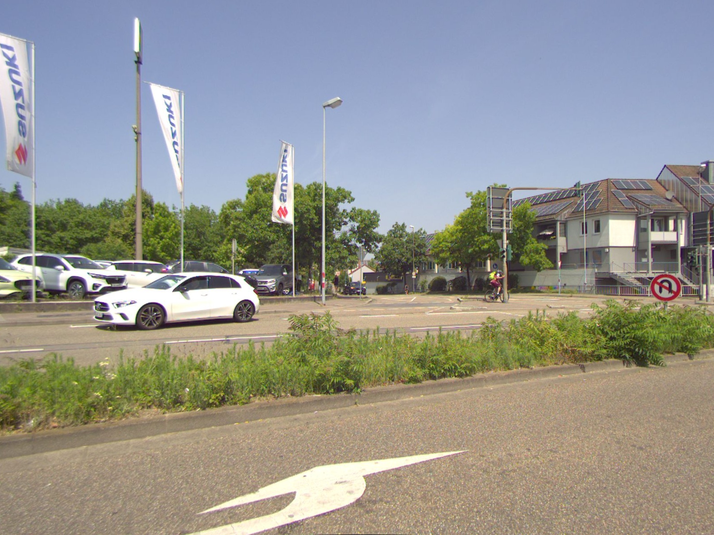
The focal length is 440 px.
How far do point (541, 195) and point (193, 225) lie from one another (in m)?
58.2

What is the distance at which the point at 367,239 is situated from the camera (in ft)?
104

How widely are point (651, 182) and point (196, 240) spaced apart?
68.9 metres

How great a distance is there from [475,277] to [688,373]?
49.9 meters

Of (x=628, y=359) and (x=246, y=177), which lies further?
(x=246, y=177)

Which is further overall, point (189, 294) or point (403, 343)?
point (189, 294)

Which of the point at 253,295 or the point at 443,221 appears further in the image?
the point at 443,221

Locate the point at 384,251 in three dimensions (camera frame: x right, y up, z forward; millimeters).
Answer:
(4540, 2464, 70654)

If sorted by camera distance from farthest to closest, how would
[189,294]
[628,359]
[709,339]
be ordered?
[189,294], [709,339], [628,359]

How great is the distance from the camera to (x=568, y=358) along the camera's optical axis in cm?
706

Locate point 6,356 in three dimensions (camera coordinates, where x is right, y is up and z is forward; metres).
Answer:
(-5.59, -1.37, 7.10)

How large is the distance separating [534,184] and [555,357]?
20.1 m

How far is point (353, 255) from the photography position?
98.2ft

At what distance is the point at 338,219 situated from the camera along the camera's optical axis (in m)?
31.9

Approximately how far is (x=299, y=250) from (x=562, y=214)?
31.2 m

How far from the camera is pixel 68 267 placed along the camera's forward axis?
51.4ft

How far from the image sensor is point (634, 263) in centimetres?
4286

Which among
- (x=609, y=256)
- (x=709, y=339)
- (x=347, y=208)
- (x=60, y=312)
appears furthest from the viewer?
(x=609, y=256)

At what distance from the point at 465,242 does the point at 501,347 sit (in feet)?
159

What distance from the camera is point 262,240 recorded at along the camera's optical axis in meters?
39.9

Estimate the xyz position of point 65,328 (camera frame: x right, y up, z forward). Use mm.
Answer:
(-6731, -1368, 10263)

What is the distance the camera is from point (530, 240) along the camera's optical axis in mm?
44484

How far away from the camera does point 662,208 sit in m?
41.8
